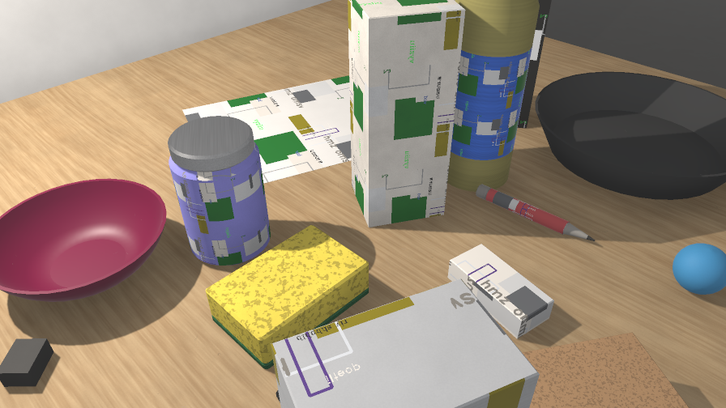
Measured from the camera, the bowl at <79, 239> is fifty-three centimetres away.
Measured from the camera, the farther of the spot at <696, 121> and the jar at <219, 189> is the spot at <696, 121>.
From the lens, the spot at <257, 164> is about forty-seven centimetres away.
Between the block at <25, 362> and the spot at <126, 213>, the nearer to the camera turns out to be the block at <25, 362>.
